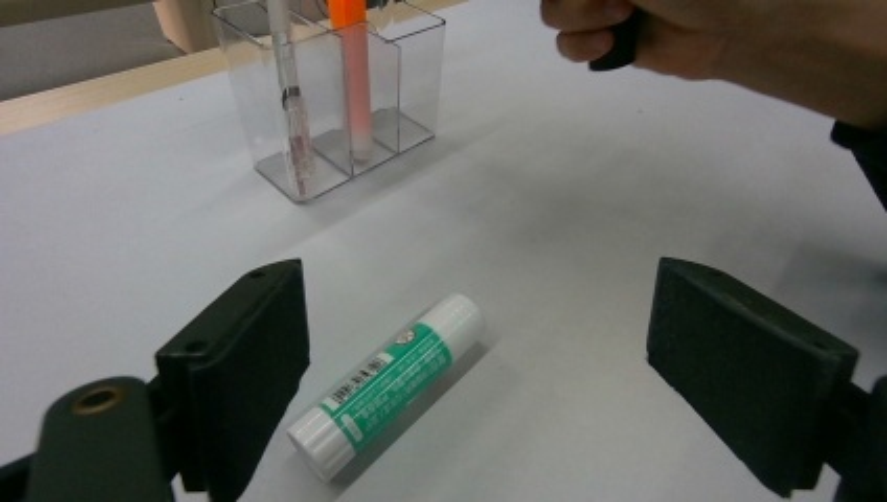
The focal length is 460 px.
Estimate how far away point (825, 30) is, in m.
0.196
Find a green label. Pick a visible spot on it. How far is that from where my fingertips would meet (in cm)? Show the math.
Where the fingertips would meet: pixel (482, 281), depth ≈ 11.4 cm
Green label: pixel (383, 385), depth ≈ 18.4 cm
Forward = object depth - fingertip depth = 18.4 - 11.4 = 7.0 cm
Right of the fingertips ≈ -3.4 cm
Down from the fingertips ≈ 4.7 cm
Straight-line distance = sqrt(forward^2 + right^2 + down^2) = sqrt(7.0^2 + (-3.4)^2 + 4.7^2) = 9.1 cm
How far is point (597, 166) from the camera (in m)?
0.344
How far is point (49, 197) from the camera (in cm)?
27.6
